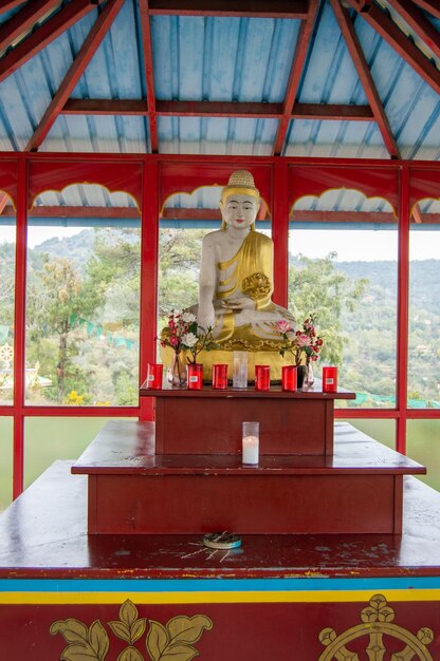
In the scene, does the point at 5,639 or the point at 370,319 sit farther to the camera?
the point at 370,319

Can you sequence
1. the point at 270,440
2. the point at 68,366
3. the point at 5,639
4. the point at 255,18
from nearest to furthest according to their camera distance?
1. the point at 5,639
2. the point at 270,440
3. the point at 255,18
4. the point at 68,366

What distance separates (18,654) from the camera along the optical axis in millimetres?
2242

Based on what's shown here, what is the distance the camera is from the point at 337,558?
7.84 ft

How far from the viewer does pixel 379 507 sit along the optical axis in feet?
8.93

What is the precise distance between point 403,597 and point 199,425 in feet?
3.64

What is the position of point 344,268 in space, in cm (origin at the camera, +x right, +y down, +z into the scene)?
(105, -52, 543)

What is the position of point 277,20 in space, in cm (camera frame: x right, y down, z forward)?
(40, -213, 439)

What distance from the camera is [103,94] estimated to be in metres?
4.87

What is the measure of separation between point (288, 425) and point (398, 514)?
61 centimetres

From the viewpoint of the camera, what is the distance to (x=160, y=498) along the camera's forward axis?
267 centimetres

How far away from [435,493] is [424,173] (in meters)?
2.87

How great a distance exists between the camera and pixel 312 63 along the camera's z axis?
4754 mm

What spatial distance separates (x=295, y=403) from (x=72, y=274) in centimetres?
290

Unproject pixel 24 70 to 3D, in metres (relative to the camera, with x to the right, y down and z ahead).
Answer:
(-1.41, -1.88, 4.63)

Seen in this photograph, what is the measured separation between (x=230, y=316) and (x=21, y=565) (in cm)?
172

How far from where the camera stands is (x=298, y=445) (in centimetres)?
294

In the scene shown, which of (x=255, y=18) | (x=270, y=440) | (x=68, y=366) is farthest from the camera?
(x=68, y=366)

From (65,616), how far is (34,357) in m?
3.13

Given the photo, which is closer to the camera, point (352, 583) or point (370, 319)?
point (352, 583)

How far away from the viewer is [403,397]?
517cm

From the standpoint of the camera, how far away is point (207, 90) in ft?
16.0

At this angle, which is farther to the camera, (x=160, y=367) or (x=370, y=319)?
(x=370, y=319)
